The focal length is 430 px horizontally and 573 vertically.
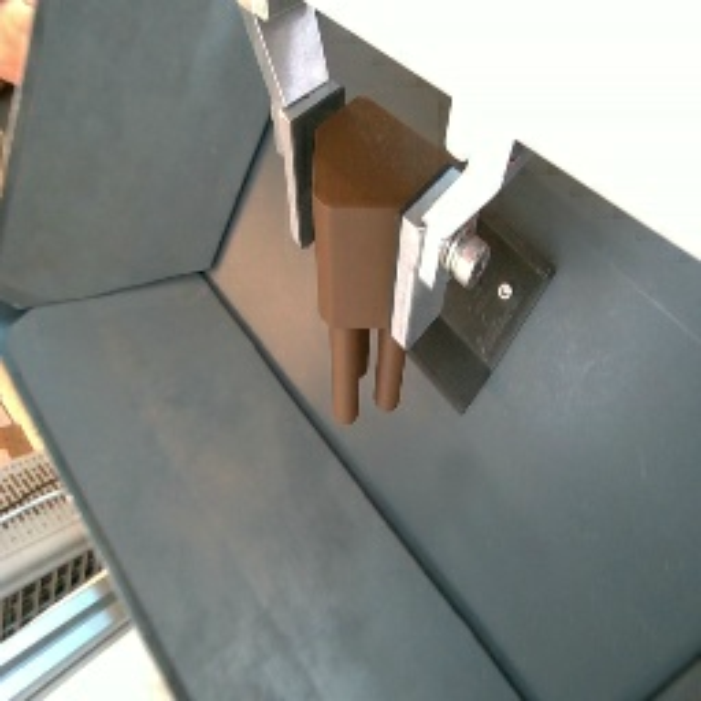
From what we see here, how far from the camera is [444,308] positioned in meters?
0.363

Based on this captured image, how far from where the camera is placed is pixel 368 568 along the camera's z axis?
392mm

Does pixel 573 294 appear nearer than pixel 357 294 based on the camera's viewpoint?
No

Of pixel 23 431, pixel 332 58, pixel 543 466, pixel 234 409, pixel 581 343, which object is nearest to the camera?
pixel 581 343

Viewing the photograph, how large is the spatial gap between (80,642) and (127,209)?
1.060 ft

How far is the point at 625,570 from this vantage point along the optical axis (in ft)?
1.056

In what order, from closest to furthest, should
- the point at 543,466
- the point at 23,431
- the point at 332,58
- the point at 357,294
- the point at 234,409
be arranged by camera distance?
the point at 357,294, the point at 543,466, the point at 332,58, the point at 234,409, the point at 23,431

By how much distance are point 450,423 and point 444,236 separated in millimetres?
292

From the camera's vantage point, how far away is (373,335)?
1.332 feet

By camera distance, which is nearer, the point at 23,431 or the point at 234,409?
the point at 234,409

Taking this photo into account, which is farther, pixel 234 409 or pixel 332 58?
pixel 234 409

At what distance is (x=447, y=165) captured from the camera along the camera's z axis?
0.122 m

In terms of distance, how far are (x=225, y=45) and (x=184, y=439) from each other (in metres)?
0.289

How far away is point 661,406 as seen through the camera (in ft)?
0.991

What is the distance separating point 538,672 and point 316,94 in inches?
15.41

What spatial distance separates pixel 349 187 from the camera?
116 millimetres

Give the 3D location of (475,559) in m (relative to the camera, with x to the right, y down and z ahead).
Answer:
(0.118, 0.140, 0.378)

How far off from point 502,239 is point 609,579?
8.43 inches

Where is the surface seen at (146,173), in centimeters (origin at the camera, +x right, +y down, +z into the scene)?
(-20.3, -13.7, 43.9)

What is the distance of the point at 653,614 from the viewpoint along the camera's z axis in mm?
316

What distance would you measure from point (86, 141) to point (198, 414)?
9.08 inches

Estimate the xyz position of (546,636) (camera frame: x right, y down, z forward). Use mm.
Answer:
(171, 180, 355)

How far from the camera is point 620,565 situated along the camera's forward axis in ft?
1.061
